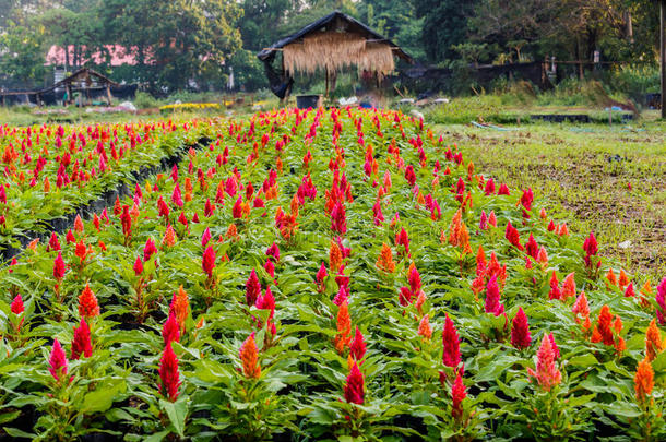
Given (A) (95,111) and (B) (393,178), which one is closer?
(B) (393,178)

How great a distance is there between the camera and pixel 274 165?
24.2ft

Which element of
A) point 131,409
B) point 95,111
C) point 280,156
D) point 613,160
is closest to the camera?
point 131,409

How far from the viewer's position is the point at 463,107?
20.0 meters

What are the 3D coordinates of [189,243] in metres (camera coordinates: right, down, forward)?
(-0.83, 0.13, 3.36)

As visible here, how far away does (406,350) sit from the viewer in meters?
2.26

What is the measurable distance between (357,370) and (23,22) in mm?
67902

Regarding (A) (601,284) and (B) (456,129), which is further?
(B) (456,129)

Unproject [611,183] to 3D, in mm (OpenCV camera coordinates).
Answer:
(3697, -492, 7734)

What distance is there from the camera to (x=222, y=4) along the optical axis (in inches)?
1790

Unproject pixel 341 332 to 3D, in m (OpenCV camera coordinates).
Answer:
(0.03, 0.40, 2.10)

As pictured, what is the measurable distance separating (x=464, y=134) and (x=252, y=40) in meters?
38.6

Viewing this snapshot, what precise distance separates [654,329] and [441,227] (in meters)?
1.84

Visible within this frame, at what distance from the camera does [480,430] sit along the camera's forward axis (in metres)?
1.87

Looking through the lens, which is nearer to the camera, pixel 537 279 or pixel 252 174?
pixel 537 279

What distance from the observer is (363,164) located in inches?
260

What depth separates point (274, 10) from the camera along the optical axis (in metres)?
47.0

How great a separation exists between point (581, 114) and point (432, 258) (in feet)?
54.0

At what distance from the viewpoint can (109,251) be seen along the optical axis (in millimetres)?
3262

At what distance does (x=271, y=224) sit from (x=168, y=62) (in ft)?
147

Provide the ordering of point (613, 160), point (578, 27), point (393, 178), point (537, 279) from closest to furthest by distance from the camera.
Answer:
point (537, 279)
point (393, 178)
point (613, 160)
point (578, 27)

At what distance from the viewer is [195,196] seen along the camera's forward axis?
4906 millimetres

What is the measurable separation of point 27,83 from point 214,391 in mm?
59048
